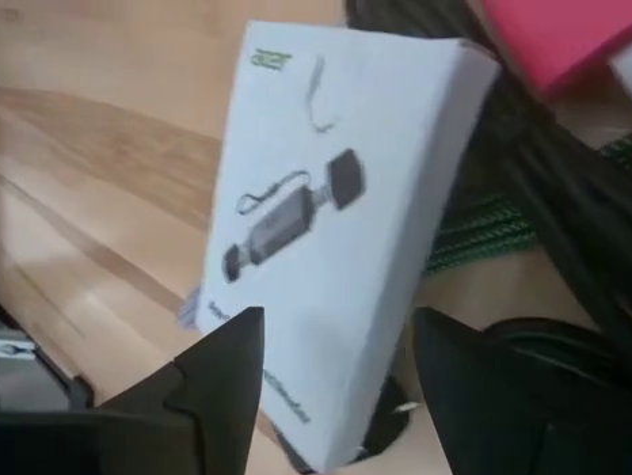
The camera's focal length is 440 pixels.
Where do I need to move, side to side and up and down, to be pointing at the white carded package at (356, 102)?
Right by 3 millimeters, then up by 51 millimeters
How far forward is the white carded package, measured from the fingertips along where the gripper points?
17 millimeters
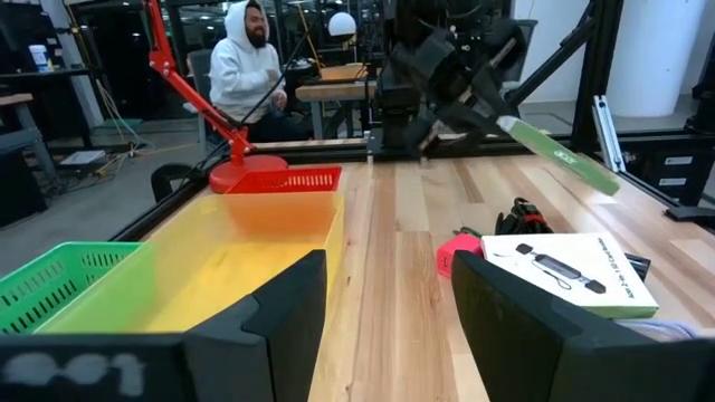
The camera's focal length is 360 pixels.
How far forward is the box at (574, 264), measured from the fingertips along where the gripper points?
183 millimeters
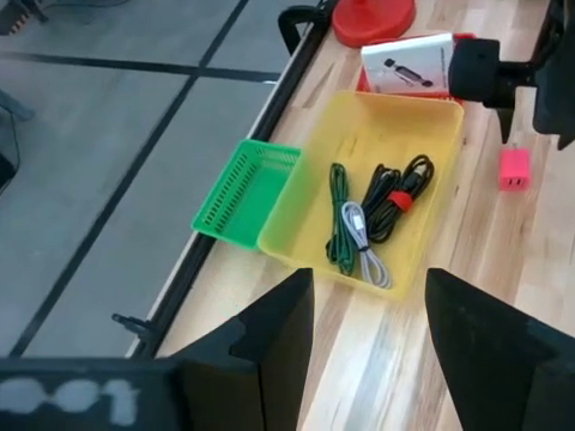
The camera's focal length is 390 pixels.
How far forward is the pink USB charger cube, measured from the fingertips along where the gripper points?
364 millimeters
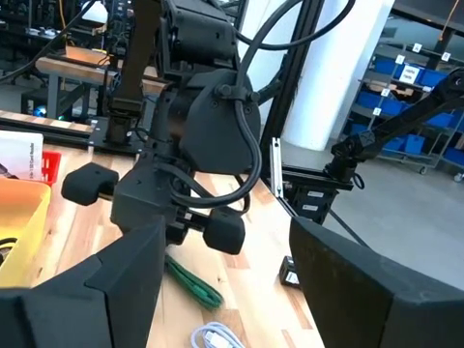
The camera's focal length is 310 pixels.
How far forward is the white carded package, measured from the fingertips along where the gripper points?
308 millimeters
